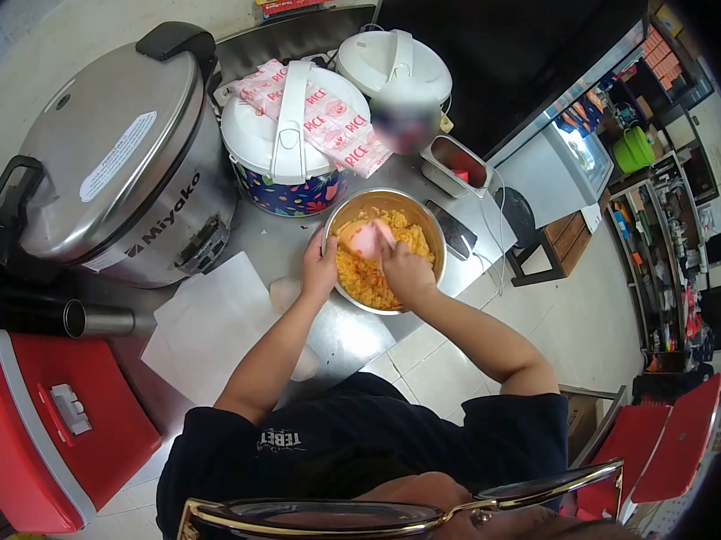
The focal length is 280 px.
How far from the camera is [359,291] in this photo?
1.753 feet

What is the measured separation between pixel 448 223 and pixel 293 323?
0.44 meters

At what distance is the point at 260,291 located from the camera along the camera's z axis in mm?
530

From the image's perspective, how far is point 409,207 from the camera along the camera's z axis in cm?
55.0

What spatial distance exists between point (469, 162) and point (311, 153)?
0.43 metres

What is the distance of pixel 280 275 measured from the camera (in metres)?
0.54

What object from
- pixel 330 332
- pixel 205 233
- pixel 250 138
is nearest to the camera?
pixel 250 138

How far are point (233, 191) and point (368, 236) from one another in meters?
0.28

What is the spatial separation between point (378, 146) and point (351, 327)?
1.170 feet

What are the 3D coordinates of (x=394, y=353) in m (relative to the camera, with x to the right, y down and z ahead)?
(0.176, 0.417, 1.354)

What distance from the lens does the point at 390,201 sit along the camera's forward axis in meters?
0.55

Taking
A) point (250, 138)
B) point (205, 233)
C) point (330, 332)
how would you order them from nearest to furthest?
point (250, 138), point (205, 233), point (330, 332)

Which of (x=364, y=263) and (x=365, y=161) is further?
(x=364, y=263)

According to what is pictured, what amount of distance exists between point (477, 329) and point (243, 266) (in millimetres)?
447

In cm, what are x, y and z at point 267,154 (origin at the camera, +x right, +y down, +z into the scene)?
(-13.1, -16.8, 36.1)

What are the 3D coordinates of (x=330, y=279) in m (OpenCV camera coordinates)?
(-0.048, 0.016, 0.445)

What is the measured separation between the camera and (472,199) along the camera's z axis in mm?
689

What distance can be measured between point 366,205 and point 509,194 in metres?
0.90

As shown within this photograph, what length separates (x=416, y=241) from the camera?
21.84 inches

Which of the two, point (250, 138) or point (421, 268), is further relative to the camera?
point (421, 268)

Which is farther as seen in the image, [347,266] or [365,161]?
[347,266]

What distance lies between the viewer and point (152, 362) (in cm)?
45.0

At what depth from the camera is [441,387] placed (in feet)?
4.49
